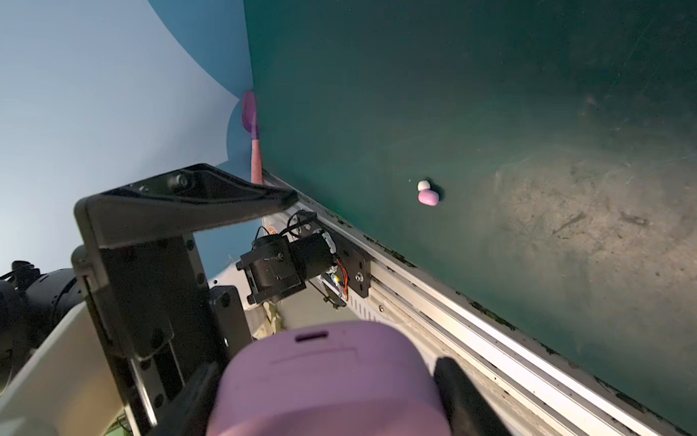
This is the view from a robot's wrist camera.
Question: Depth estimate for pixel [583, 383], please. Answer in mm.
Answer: 301

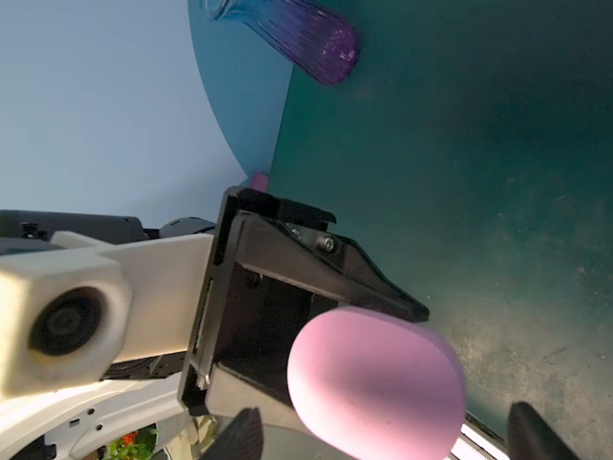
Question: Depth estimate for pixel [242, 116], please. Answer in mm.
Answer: 719

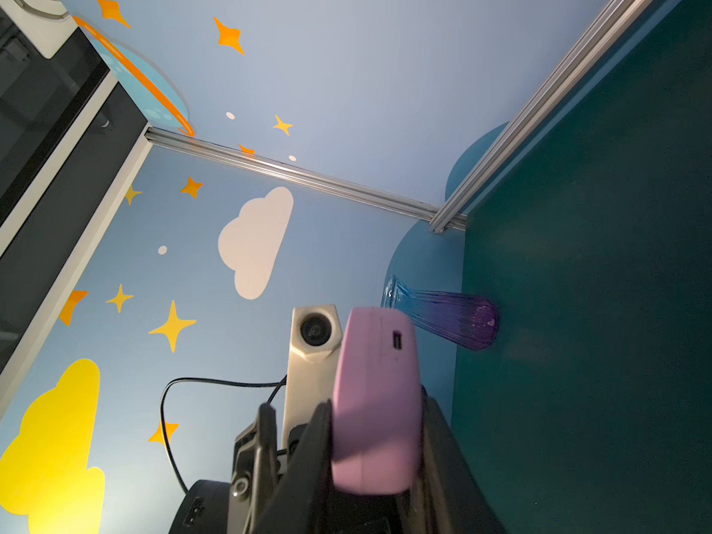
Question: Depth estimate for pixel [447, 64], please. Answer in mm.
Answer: 494

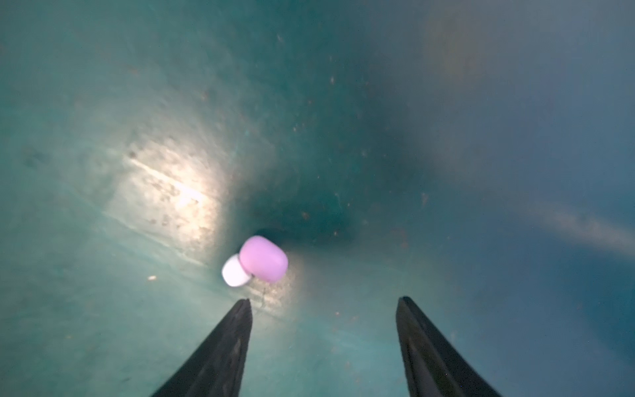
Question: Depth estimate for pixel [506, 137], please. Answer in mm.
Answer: 125

